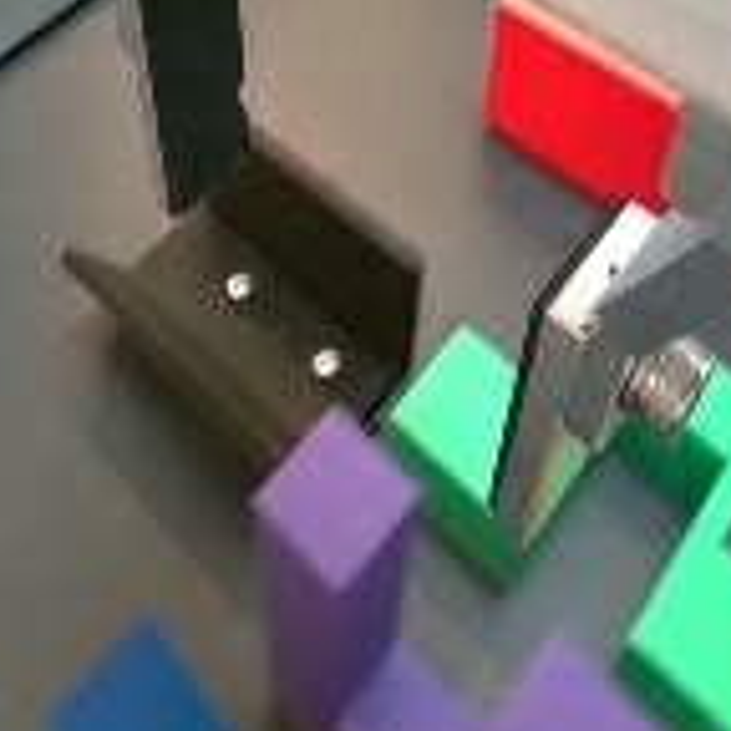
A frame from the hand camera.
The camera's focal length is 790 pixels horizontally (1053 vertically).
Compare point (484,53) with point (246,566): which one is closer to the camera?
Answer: Point (246,566).
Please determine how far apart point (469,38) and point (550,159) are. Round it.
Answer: 3 inches.
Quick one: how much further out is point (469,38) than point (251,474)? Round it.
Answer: 6 inches.
